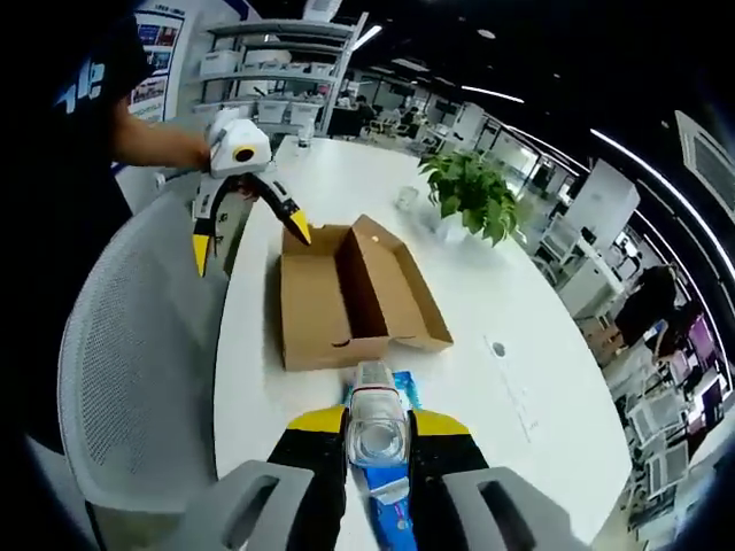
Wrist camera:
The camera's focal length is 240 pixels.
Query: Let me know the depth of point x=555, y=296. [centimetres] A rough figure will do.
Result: roughly 87 centimetres
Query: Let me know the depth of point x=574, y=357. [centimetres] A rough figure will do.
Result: roughly 63 centimetres
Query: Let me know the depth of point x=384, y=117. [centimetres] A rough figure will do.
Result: roughly 473 centimetres
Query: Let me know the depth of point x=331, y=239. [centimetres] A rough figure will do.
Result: roughly 53 centimetres
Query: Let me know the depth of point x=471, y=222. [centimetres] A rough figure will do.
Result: roughly 67 centimetres
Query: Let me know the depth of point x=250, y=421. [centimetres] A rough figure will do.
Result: roughly 28 centimetres
